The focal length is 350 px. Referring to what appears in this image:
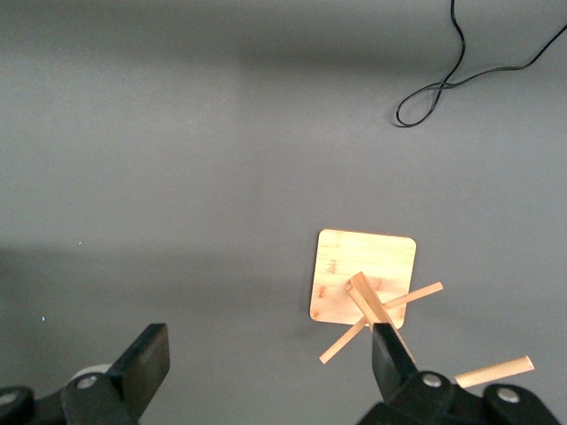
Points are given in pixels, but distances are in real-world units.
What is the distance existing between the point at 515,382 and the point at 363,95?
564 millimetres

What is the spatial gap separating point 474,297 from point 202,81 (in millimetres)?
576

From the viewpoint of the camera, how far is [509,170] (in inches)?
21.71

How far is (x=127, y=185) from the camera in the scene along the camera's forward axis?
58.1 cm

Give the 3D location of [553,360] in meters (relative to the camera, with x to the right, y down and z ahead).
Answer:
(0.470, 0.258, 0.596)

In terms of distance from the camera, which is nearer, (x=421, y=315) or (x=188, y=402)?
(x=421, y=315)

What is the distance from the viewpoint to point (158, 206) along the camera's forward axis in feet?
1.916

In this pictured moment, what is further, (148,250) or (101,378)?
(148,250)

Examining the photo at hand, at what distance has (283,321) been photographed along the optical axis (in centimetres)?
60.5

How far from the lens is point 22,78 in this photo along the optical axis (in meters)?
0.562

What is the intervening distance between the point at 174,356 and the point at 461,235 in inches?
21.25

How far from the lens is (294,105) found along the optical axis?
551mm

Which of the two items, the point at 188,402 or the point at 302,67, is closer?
the point at 302,67

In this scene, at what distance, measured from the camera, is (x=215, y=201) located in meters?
0.579

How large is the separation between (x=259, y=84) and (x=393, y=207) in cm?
29.1

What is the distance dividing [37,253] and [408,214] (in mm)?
641

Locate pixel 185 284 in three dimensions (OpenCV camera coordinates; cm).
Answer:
(-17.0, 12.5, 60.3)

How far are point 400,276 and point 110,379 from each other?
1.726 feet

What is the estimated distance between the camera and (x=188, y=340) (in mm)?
618

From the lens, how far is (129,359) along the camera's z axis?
0.120m

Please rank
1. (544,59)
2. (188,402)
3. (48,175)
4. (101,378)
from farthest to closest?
1. (188,402)
2. (48,175)
3. (544,59)
4. (101,378)

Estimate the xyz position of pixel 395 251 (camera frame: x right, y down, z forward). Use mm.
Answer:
(184, 63, 567)

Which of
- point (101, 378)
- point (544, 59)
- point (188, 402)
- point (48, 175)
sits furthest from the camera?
point (188, 402)
